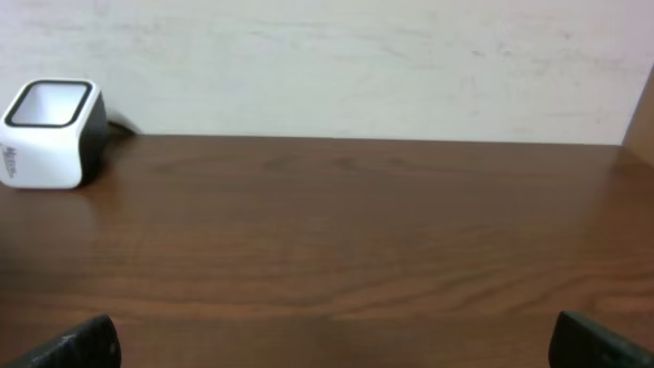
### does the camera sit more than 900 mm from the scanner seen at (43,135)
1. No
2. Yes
1.

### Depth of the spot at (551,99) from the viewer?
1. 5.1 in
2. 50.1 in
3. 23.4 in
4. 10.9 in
3.

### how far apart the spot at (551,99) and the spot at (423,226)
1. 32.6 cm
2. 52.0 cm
1.

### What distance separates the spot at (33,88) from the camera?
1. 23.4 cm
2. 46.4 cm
2.

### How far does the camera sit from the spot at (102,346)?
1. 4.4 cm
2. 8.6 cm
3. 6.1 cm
2.

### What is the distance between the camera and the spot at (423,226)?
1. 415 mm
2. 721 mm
1.

